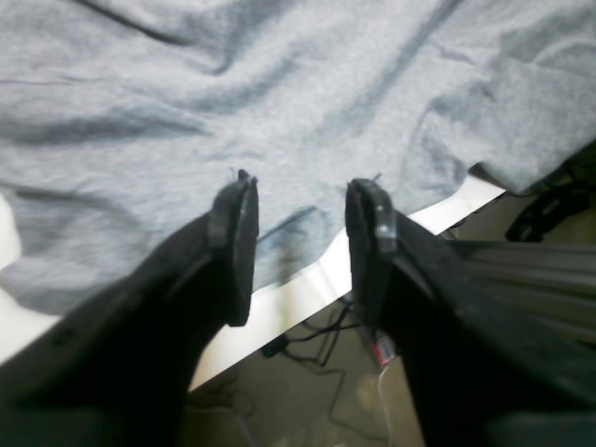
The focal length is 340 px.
- Is point x=286, y=92 more in the foreground than point x=130, y=300? Write 1 for yes and 0 for no.
- 0
- Checking: how far is point x=58, y=69 from my camera right now (centimeters)?
- 20.1cm
- Who is nearer to the camera, point x=97, y=89 or point x=588, y=122?
- point x=97, y=89
